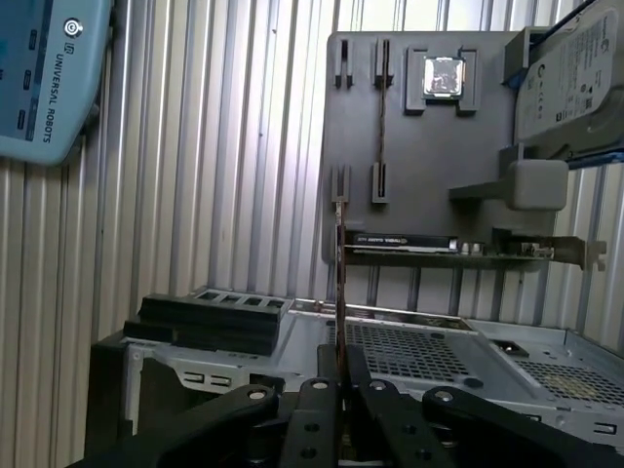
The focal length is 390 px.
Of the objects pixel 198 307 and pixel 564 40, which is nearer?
pixel 198 307

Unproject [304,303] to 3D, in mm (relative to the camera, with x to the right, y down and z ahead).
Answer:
(-7, 60, 353)

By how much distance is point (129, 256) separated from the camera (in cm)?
38.1

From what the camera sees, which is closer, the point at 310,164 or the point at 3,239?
the point at 310,164

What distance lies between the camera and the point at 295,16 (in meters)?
0.356

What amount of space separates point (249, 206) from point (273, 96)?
4.18 inches

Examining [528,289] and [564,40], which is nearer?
[564,40]

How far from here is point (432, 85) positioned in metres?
0.336

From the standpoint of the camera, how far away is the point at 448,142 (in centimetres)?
34.9

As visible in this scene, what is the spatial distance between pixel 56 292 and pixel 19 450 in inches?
7.04

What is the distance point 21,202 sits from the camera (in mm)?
387

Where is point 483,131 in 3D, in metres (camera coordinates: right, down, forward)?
(0.154, -0.097, 0.346)

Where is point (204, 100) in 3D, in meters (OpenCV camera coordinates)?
(-0.103, -0.131, 0.366)

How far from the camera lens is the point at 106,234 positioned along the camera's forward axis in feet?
1.249

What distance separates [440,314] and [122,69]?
386mm

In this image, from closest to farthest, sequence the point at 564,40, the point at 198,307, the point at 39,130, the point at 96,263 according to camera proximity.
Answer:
the point at 198,307
the point at 564,40
the point at 39,130
the point at 96,263

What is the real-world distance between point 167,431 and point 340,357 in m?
0.077

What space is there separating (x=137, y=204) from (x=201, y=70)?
14.3 cm

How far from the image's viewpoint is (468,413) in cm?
9.8

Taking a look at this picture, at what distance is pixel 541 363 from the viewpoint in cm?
29.6

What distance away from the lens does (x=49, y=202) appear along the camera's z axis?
0.384 meters

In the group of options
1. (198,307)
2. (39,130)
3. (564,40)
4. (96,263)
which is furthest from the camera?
(96,263)

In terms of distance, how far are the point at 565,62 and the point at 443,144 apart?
4.24 inches
